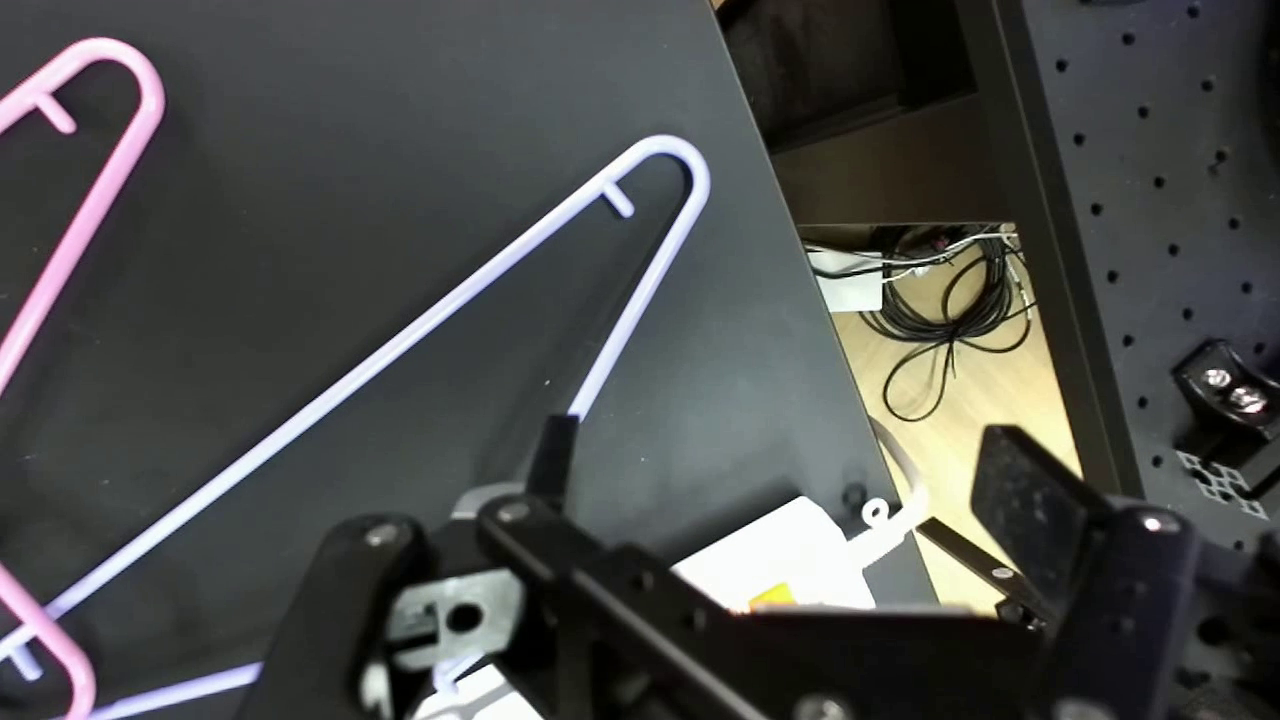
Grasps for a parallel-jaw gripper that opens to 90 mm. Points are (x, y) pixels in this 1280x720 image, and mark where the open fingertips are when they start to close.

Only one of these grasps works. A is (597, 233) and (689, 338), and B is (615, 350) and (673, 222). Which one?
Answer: A

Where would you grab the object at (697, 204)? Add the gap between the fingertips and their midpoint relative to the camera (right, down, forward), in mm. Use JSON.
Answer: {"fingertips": [[616, 264], [679, 294]], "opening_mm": 30, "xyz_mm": [2, -36, 310]}

